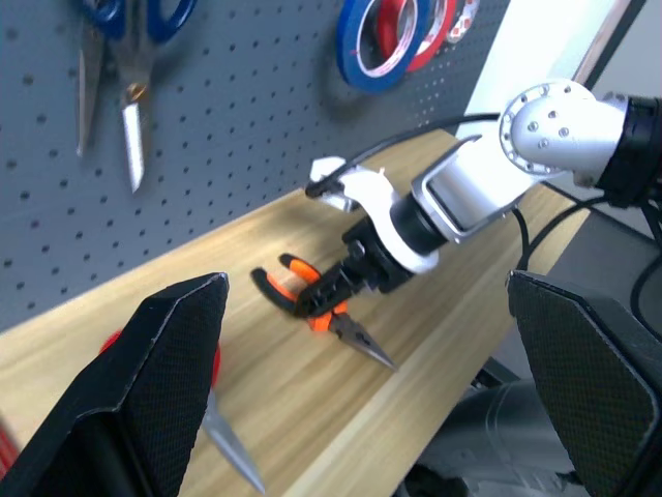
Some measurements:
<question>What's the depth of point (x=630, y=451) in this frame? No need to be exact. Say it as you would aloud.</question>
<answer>six centimetres</answer>
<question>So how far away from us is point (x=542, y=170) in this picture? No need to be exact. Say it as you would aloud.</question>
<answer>twenty-six centimetres</answer>
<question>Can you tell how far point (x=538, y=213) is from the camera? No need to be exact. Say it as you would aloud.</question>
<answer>fifty-eight centimetres</answer>
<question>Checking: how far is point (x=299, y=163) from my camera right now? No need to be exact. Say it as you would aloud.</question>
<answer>forty-eight centimetres</answer>
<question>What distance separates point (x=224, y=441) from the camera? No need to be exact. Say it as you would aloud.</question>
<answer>twenty-eight centimetres</answer>
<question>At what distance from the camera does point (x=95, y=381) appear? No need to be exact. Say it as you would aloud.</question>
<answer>six centimetres</answer>
